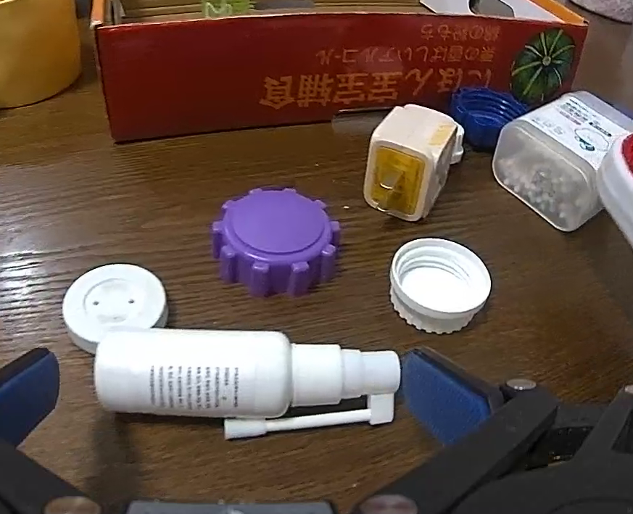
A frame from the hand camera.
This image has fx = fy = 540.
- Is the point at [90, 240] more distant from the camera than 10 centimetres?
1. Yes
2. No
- 1. Yes
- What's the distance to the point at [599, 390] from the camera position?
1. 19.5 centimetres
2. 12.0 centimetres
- 1. 19.5 centimetres
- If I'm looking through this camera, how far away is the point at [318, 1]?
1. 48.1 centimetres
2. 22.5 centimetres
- 1. 48.1 centimetres
